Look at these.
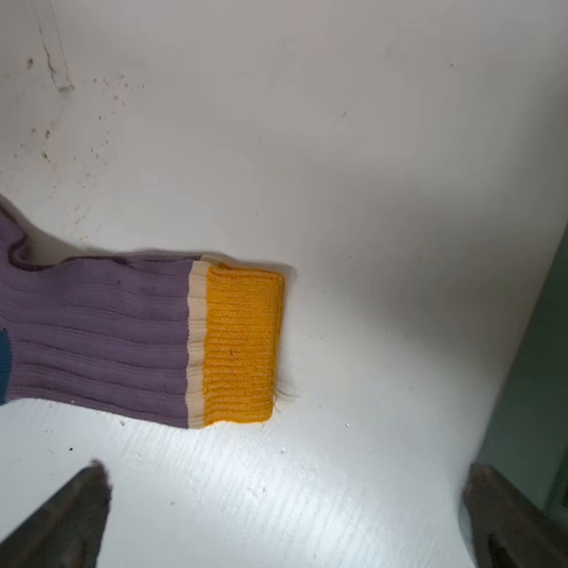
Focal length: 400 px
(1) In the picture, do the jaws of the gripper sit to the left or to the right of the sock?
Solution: right
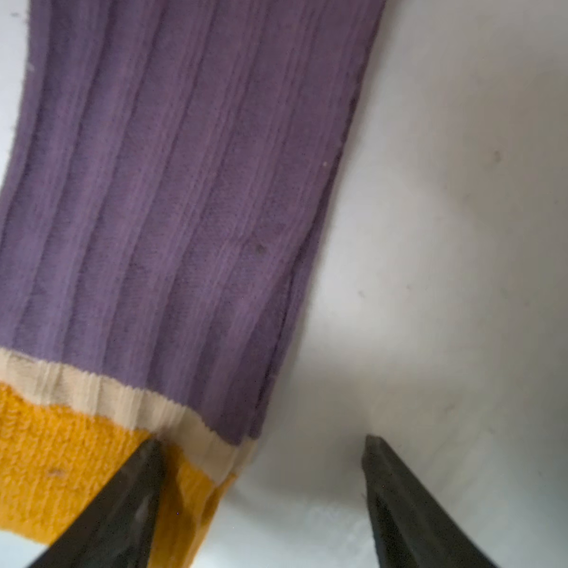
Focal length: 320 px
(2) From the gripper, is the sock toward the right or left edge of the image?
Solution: left
